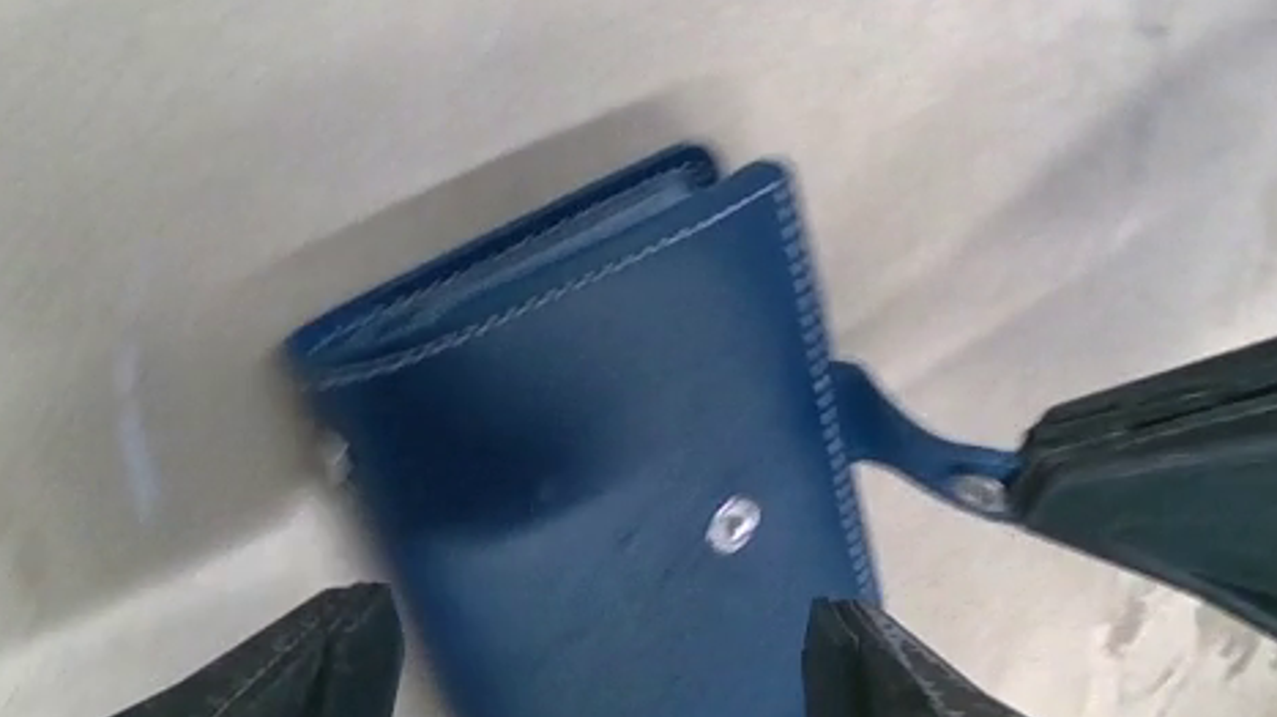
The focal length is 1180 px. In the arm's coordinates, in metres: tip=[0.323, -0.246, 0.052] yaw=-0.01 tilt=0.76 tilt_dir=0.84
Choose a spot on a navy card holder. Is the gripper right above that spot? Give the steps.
Navy card holder: pixel (581, 398)
Spot straight below the gripper: (517, 553)
Offset right in the picture: about 0.010 m
Offset up in the picture: about 0.022 m
Picture right, in the arm's axes = (cos(yaw), sin(yaw)) = (cos(-0.01), sin(-0.01)) = (1.000, -0.010)
Picture up, in the arm's axes = (-sin(yaw), cos(yaw)) = (0.010, 1.000)
Move = offset right * picture right + offset up * picture up = 0.010 * (1.000, -0.010) + 0.022 * (0.010, 1.000) = (0.010, 0.022) m
Target = tip + move = (0.323, -0.246) + (0.010, 0.022) = (0.333, -0.224) m
Length of the move = sqrt(0.010^2 + 0.022^2) = 0.024 m
Lined up (within 0.02 m)? 0.024 >= 0.02, so no
